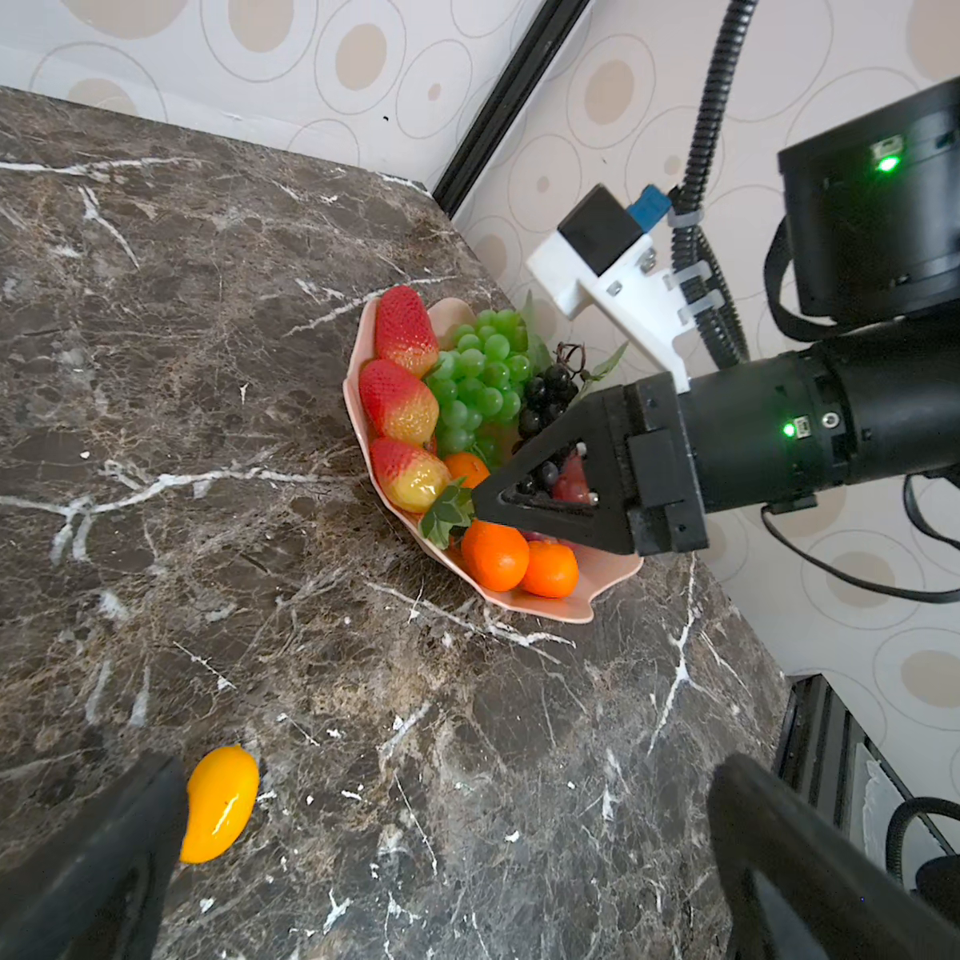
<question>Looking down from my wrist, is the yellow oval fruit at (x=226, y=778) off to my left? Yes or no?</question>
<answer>yes</answer>
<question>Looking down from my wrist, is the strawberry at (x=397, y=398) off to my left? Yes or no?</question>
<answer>yes</answer>
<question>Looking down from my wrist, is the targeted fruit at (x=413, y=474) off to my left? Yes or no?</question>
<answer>yes</answer>
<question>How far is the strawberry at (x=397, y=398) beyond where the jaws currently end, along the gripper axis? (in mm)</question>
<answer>250</answer>
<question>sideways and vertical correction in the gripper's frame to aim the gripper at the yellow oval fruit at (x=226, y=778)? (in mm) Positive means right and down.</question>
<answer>(-86, 108)</answer>
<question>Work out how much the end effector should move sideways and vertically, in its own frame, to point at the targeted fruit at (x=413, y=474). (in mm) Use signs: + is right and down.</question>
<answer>(-15, 38)</answer>
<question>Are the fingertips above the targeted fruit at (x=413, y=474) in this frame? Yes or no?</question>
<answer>no</answer>
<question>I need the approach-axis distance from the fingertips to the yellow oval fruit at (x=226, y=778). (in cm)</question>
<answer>8.1</answer>
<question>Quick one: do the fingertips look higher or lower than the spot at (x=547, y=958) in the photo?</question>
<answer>higher</answer>
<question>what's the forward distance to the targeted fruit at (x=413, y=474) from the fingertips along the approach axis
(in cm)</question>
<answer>19.5</answer>
